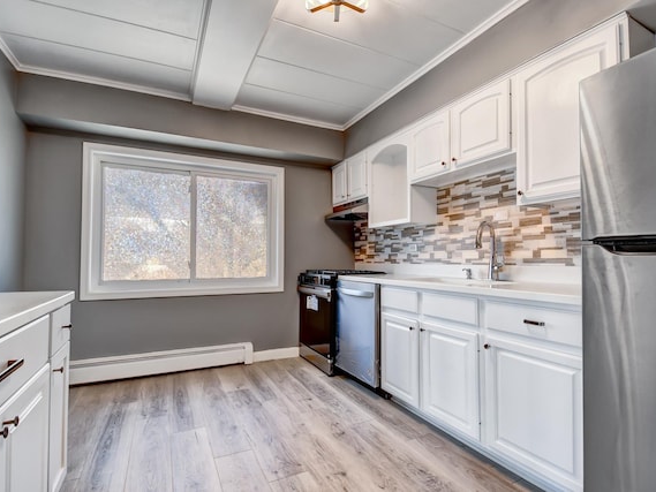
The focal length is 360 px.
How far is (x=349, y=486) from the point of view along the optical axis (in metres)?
1.61

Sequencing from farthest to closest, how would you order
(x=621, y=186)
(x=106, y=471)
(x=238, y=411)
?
(x=238, y=411), (x=106, y=471), (x=621, y=186)

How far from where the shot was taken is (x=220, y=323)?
11.1 ft

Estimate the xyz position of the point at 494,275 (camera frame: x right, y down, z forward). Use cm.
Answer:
(107, 19, 231)

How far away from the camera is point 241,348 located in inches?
134

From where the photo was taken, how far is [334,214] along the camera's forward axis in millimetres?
3593

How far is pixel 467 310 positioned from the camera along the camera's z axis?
189cm

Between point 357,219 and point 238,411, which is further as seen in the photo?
point 357,219

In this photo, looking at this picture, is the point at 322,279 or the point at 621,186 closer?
the point at 621,186

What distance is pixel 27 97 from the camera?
8.36 feet

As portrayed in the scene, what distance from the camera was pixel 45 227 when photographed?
9.26 ft

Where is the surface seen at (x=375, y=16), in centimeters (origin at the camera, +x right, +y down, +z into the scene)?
(27, -130, 204)

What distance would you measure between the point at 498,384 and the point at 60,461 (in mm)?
1962

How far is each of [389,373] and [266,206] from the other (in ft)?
6.77

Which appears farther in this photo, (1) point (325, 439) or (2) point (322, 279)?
(2) point (322, 279)

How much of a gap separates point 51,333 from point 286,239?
2.44 m

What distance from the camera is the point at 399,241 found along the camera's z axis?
132 inches

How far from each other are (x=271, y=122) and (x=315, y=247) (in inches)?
51.6

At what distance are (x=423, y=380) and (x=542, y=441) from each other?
0.74 meters

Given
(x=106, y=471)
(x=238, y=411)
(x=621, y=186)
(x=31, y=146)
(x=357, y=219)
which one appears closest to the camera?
(x=621, y=186)

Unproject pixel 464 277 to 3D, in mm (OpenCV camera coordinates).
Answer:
(1003, 230, 2638)

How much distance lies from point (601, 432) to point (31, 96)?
3636 mm

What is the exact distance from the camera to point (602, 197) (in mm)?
1064
